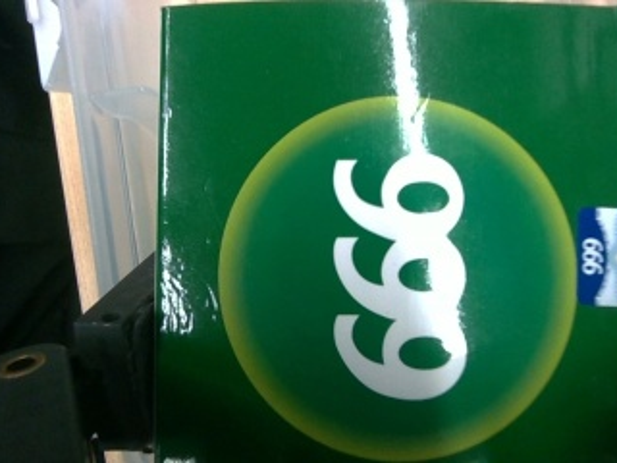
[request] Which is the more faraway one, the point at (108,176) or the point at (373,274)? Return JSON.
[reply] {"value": "point at (108,176)"}
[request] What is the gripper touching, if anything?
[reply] Seemingly the left edge of the green box, though contact isn't clear
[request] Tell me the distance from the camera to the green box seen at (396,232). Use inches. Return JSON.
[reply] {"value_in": 2.4}
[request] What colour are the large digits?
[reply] White
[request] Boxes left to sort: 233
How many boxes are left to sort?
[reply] There are 233 boxes left to sort.
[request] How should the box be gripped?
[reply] Gently by its sides, without crushing it
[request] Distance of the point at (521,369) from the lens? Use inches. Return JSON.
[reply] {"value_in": 2.4}
